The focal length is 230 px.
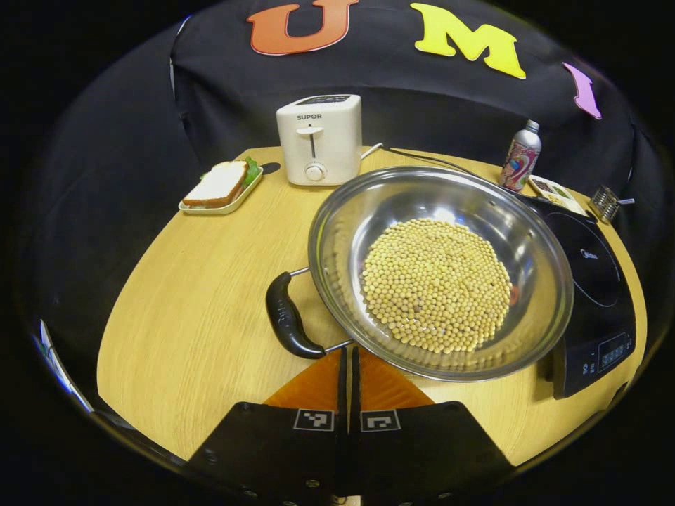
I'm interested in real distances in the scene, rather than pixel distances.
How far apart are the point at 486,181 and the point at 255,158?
1.574ft

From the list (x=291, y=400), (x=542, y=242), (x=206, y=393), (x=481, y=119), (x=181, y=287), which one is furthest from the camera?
(x=481, y=119)

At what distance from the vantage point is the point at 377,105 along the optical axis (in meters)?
0.46

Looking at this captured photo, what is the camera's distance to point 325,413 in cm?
6.6

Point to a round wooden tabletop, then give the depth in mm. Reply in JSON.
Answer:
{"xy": [203, 295], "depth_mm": 228}

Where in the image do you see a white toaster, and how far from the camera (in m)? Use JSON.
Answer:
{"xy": [320, 138], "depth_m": 0.283}

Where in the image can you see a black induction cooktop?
(593, 295)

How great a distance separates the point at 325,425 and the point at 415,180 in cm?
28.5

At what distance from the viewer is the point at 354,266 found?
229mm

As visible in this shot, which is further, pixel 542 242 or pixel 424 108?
pixel 424 108

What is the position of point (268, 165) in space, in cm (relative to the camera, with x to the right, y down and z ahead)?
(-15.1, -21.1, 43.3)

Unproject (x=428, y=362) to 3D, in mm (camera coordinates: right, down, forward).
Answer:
(69, 97, 144)

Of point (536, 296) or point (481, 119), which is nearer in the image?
point (536, 296)

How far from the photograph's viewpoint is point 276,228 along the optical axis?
0.30m

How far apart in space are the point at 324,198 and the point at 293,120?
146 mm

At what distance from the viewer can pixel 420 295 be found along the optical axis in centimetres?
20.7

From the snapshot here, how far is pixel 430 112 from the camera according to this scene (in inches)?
17.68

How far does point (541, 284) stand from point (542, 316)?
0.05 m

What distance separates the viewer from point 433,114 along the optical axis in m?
0.45

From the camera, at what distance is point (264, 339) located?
19.4cm

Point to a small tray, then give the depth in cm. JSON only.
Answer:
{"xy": [221, 211], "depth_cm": 31.7}

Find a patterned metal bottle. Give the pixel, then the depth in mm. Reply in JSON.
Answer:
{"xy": [521, 155], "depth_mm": 275}
